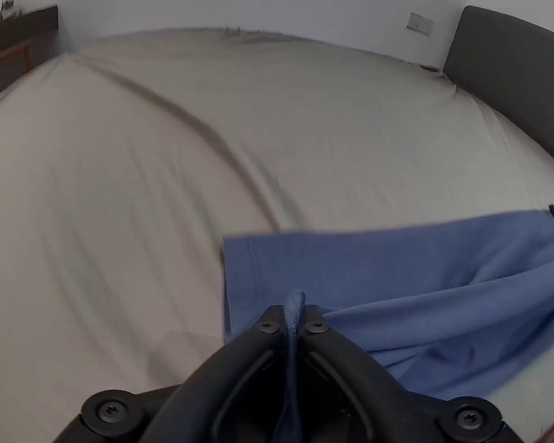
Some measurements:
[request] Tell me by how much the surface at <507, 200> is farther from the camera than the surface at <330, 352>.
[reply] About 24 centimetres.
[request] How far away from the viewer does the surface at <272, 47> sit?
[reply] Approximately 78 centimetres.
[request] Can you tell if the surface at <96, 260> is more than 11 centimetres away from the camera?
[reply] Yes
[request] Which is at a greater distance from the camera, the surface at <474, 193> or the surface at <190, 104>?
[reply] That's the surface at <190, 104>.
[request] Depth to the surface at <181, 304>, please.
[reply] Its depth is about 16 centimetres.
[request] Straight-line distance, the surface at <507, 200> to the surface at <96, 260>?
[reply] 55 centimetres
